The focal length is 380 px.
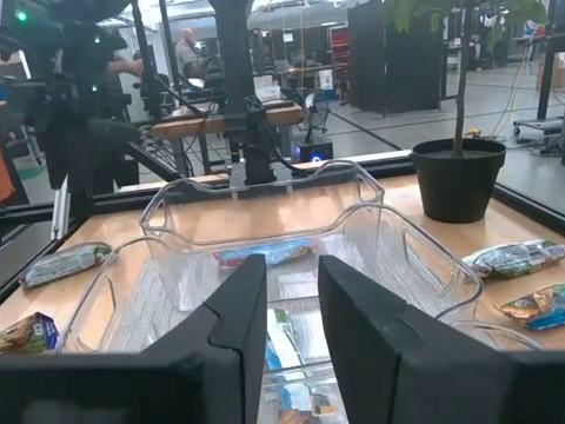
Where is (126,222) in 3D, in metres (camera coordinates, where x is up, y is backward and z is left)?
(-0.018, -0.681, 0.288)

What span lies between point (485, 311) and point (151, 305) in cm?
33.6

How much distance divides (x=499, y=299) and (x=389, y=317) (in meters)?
0.36

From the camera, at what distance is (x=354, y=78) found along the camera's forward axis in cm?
516.0

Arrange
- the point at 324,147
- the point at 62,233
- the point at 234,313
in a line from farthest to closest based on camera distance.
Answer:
the point at 324,147 > the point at 62,233 > the point at 234,313

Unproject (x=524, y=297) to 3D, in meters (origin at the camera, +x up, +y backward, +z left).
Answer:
(-0.075, -0.343, -0.213)

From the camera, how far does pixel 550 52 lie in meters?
3.50

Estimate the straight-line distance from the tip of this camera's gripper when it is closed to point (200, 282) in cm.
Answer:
35.9

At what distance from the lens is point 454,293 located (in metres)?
0.38

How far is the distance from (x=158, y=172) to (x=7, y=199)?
3207 mm

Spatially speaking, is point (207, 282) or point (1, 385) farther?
point (207, 282)

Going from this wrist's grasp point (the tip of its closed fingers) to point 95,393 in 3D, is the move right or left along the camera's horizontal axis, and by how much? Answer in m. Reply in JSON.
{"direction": "left", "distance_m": 0.021}

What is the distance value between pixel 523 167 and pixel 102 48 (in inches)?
137.73

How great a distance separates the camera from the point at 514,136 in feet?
12.16

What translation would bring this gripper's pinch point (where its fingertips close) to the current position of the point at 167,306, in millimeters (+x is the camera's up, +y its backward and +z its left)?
(-85, -296, 130)

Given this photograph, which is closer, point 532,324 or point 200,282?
point 532,324

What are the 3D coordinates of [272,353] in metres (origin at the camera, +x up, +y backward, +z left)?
(-0.120, -0.320, 0.009)

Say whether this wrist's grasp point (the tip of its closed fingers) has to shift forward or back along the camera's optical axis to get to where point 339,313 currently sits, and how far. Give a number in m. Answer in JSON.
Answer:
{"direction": "back", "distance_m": 0.023}

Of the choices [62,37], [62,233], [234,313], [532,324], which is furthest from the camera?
[62,233]

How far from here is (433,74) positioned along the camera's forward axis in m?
5.12

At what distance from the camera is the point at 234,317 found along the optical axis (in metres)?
0.07

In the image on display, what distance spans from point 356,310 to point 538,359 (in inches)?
1.64

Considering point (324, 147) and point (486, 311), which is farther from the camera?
point (324, 147)

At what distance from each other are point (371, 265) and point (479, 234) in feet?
0.54

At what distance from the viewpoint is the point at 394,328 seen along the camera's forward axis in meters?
0.07

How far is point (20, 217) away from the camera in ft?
2.40

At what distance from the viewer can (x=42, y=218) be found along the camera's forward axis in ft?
2.43
